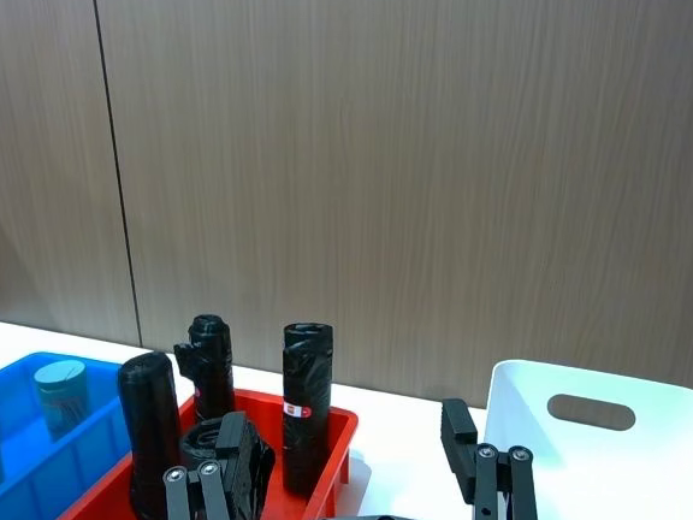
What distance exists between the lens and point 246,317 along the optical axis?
2.188 feet

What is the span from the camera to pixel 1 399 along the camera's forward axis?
20.60 inches

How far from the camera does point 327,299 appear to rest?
0.62 meters

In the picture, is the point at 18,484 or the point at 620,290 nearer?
the point at 18,484

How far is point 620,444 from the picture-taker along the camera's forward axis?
1.531 ft

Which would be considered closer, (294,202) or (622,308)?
(622,308)

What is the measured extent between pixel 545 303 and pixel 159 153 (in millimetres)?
523

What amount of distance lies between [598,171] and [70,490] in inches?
23.25

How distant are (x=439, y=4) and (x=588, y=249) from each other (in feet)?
0.96

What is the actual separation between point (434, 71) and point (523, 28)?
0.297 feet

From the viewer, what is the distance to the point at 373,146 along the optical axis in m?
0.54

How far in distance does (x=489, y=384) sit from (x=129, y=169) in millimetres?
561

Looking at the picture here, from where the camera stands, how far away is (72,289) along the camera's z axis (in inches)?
29.18

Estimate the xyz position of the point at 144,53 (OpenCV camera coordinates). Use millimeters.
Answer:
(-256, -262, 598)

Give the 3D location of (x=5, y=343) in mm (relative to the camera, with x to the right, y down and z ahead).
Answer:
(-550, 135, 740)

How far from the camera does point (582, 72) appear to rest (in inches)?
17.77

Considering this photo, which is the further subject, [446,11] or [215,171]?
[215,171]

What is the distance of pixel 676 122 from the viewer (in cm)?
43.8

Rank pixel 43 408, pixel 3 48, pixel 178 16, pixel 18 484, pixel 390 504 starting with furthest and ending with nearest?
pixel 3 48
pixel 178 16
pixel 43 408
pixel 390 504
pixel 18 484

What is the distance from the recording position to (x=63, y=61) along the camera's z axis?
63.2 centimetres

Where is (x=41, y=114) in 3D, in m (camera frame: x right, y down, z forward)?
(-0.435, -0.207, 0.665)

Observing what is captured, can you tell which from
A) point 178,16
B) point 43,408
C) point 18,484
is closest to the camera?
point 18,484

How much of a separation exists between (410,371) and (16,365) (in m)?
0.48
